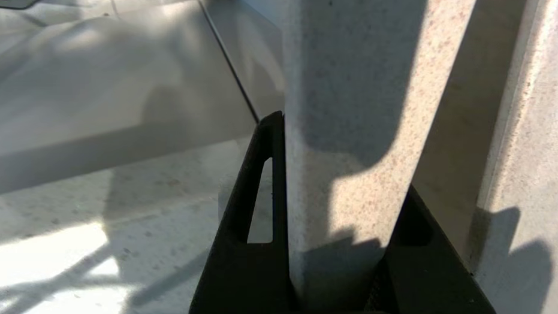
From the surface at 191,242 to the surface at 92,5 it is 73.4 cm.
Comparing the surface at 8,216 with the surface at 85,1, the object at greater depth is the surface at 85,1.
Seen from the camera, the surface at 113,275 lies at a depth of 14.5 cm.
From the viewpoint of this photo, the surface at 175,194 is 14.5 cm away.
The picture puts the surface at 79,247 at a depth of 13.7 cm.
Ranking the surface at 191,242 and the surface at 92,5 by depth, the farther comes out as the surface at 92,5.
